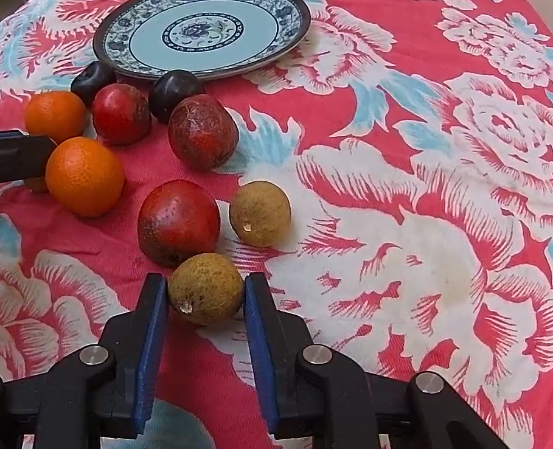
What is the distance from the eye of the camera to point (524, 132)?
189 mm

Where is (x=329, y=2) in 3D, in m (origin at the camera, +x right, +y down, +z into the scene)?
(0.049, -0.173, 0.260)

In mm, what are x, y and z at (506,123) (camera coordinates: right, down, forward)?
(144, -56, 192)

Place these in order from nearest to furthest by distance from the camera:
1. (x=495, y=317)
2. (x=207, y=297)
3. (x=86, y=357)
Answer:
(x=86, y=357)
(x=207, y=297)
(x=495, y=317)

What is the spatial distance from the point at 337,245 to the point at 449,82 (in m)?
0.144

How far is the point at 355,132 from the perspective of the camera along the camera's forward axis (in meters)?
0.183

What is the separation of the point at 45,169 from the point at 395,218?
0.152m

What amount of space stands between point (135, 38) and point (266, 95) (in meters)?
0.114

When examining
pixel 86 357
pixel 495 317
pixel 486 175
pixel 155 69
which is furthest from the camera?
pixel 155 69

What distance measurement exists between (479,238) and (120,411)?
0.152 metres

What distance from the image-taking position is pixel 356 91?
20.0 centimetres

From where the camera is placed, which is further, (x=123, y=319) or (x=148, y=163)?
(x=148, y=163)

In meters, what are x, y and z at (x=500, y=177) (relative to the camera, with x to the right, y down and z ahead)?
(0.117, -0.021, 0.169)

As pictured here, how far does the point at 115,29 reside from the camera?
22.6 cm

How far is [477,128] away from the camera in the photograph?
188 mm

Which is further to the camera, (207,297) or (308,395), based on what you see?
(207,297)

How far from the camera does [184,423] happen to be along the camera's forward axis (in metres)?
0.112

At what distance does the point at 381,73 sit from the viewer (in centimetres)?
21.1

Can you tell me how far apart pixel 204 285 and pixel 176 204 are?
3.3 cm

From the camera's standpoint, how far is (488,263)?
0.144m

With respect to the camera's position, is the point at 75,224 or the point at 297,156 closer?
the point at 75,224

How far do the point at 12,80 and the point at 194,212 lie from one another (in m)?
0.207

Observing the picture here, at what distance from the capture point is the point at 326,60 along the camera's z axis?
21.3 centimetres
